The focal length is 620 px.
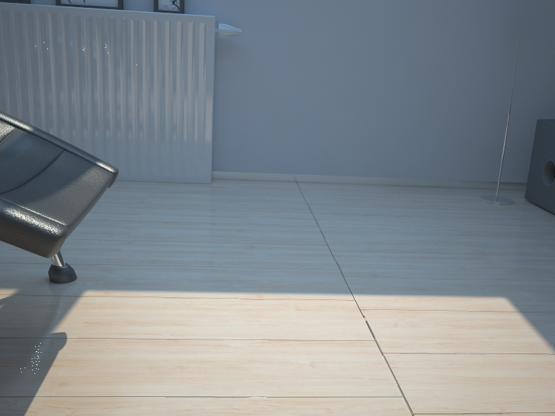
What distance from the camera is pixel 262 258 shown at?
2.06 m

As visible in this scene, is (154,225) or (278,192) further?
(278,192)

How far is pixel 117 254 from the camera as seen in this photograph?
6.64ft

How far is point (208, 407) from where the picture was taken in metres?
1.20

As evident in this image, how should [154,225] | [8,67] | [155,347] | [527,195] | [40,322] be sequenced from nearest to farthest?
[155,347] < [40,322] < [154,225] < [8,67] < [527,195]

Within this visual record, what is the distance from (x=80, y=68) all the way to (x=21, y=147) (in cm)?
159

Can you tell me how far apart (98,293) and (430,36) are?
2.19 metres

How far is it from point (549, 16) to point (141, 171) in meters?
2.20

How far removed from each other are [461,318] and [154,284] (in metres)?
0.86

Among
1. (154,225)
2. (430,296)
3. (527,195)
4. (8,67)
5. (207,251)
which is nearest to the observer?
(430,296)

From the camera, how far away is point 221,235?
2292 mm

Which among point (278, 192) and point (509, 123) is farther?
point (509, 123)

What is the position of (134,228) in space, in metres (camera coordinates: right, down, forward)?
(-0.53, 0.08, 2.31)

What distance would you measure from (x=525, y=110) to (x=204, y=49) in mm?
1698

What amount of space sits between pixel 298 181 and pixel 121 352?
6.50 feet

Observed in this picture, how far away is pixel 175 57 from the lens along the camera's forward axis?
294 cm

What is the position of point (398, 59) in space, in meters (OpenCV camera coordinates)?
(0.61, -0.75, 3.15)

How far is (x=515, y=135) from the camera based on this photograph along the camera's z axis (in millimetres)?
3299

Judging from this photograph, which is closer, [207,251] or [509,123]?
[207,251]

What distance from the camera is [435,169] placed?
3312 mm

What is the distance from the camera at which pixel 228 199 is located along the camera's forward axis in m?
2.83

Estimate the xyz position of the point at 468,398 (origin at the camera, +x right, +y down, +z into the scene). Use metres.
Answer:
(0.39, 0.39, 1.28)

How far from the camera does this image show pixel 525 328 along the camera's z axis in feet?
5.33
